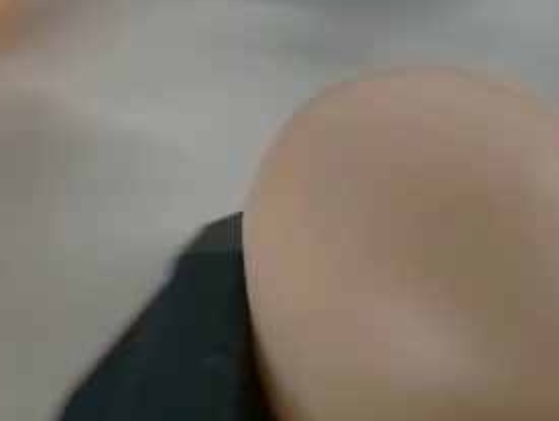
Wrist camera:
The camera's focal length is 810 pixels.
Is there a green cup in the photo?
No, there is no green cup in the photo.
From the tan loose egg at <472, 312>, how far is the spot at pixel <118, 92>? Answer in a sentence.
The tan loose egg at <472, 312> and the spot at pixel <118, 92> sit about 3 inches from each other.
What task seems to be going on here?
The gripper seems to be handling or moving in on a smooth, rounded object that looks like an egg.
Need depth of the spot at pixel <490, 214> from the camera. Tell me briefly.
The spot at pixel <490, 214> sits 3 inches from the camera.
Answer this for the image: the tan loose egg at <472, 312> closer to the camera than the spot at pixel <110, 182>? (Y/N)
Y
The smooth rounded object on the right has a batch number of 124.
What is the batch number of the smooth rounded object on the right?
Its batch number is 124.
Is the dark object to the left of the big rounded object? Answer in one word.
Yes
